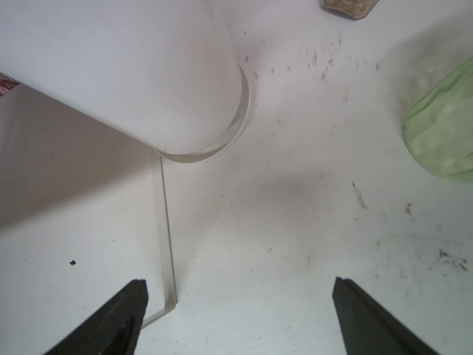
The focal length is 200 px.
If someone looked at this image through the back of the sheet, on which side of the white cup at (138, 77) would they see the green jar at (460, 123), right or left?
Left.
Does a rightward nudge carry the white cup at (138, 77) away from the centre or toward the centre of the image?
Toward the centre.
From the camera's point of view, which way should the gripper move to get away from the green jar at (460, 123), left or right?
Left.
